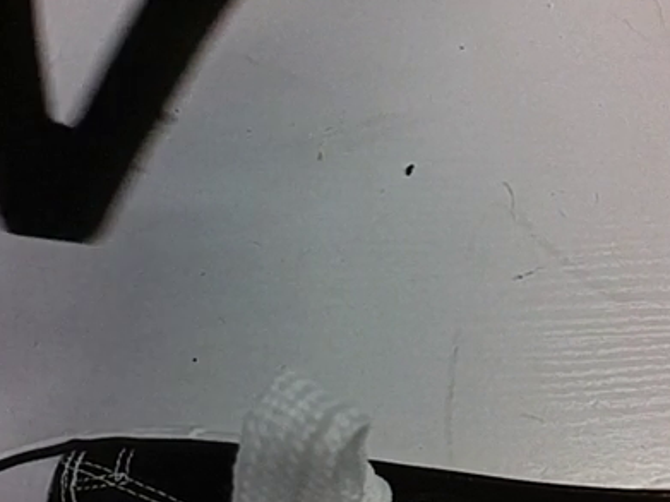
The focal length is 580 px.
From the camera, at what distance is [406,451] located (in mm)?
161

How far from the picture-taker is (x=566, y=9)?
256 millimetres

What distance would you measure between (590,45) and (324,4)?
0.13 meters

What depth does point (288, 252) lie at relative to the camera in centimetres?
20.5

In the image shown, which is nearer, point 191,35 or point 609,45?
point 191,35

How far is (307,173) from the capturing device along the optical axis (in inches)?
8.77

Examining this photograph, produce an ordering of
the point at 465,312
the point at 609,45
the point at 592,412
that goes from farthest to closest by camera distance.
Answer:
the point at 609,45 > the point at 465,312 > the point at 592,412

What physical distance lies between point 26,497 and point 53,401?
0.195ft

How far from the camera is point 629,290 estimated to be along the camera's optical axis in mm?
175

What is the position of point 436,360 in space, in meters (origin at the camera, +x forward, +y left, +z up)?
(0.174, -0.031, -0.033)

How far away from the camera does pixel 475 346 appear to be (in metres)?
0.17

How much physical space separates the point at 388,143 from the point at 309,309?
7.6 centimetres

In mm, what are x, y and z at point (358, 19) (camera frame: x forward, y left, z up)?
(272, -12, 114)

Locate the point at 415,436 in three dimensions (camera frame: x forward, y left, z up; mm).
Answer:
(163, -24, -54)

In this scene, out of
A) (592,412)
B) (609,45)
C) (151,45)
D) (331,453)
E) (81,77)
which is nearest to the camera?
(151,45)

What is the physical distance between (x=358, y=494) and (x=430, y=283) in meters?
0.10

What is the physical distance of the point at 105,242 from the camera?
223 millimetres

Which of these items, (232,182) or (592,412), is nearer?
(592,412)

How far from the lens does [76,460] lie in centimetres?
14.1

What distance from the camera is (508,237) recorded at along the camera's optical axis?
0.635 feet

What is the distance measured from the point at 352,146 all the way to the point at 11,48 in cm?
17.1

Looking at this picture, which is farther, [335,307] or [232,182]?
[232,182]

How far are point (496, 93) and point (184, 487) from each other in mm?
189
